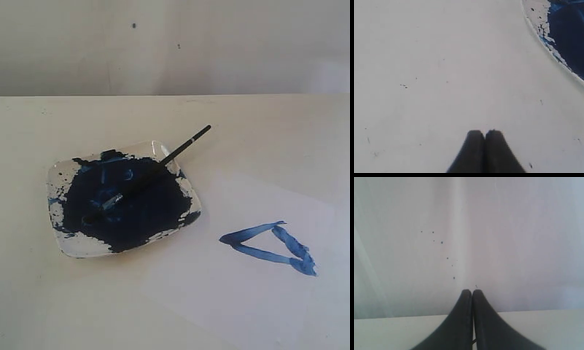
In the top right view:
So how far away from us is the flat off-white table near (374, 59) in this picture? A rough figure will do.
~34 cm.

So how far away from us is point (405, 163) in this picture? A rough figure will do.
~26 cm.

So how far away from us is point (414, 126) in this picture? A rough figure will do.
~29 cm.

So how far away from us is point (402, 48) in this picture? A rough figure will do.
~36 cm.

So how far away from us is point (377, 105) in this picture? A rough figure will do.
~30 cm.

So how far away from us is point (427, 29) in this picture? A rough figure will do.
~39 cm.

